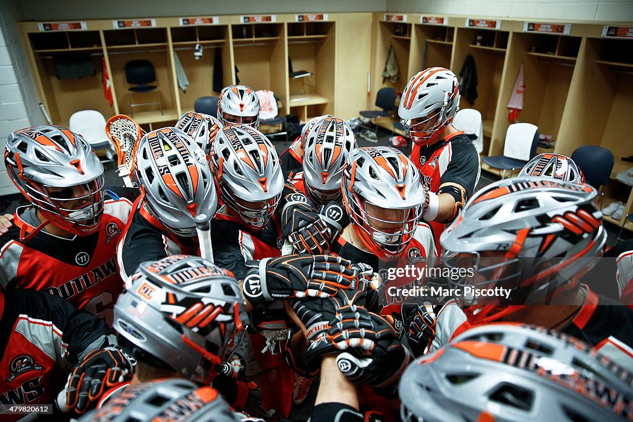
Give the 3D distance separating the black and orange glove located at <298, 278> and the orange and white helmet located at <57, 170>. about 670 mm
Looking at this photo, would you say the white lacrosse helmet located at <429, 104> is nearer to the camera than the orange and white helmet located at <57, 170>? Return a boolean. false
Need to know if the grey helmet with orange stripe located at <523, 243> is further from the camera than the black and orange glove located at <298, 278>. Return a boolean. false
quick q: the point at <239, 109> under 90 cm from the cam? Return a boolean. false
